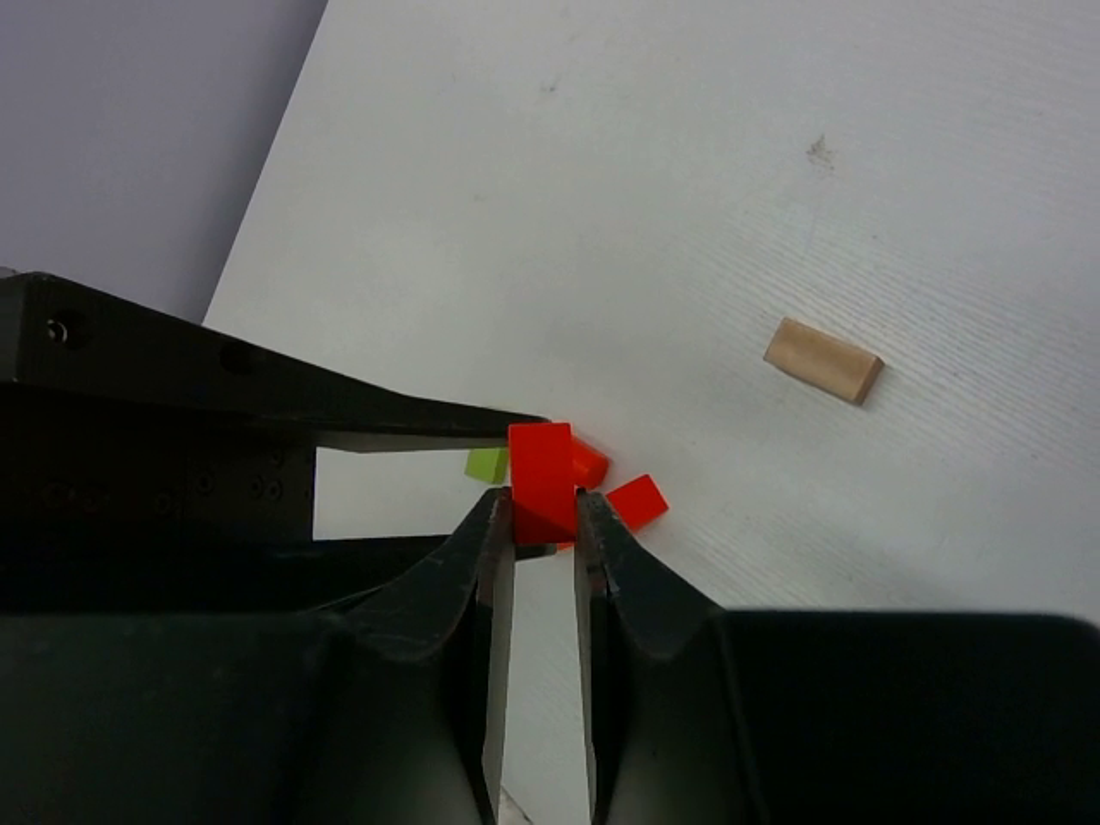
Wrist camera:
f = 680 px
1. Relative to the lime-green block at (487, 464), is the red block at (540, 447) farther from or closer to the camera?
Closer
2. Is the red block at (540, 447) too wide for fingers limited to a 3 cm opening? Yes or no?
No
